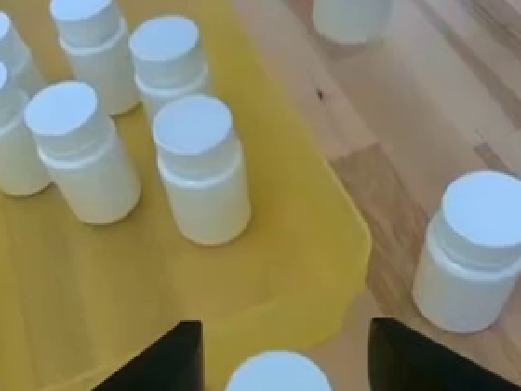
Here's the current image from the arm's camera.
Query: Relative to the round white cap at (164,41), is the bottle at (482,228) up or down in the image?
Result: down
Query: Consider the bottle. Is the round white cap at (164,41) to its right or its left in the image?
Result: left
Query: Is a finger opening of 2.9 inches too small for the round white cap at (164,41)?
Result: no
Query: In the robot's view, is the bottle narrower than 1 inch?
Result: no
